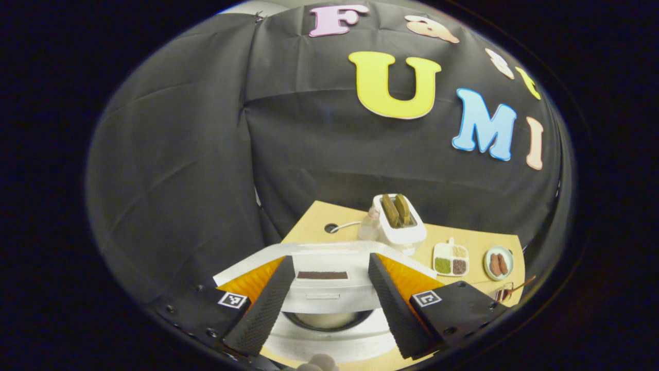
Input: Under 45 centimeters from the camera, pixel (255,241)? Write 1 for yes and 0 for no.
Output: 0
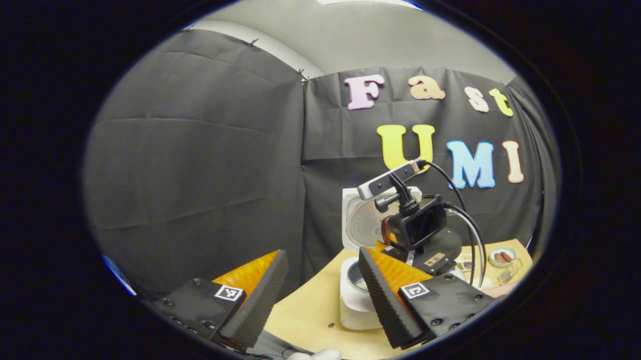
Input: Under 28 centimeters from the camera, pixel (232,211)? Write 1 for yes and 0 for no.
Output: 0
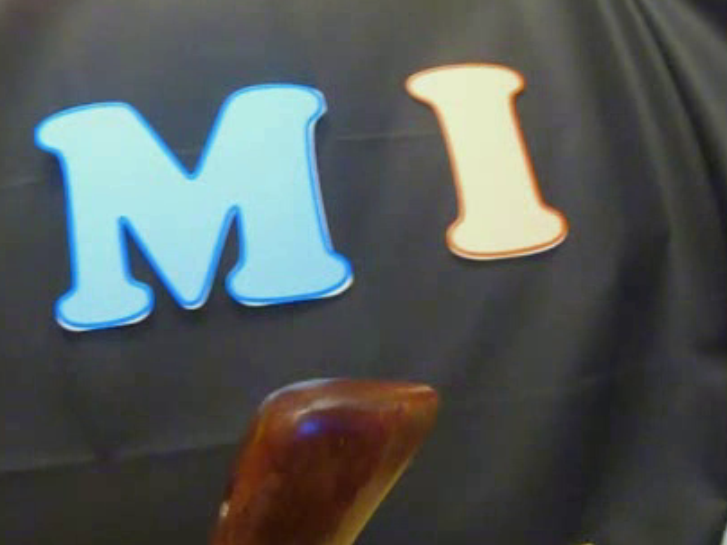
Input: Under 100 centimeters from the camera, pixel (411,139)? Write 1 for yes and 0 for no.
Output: 1
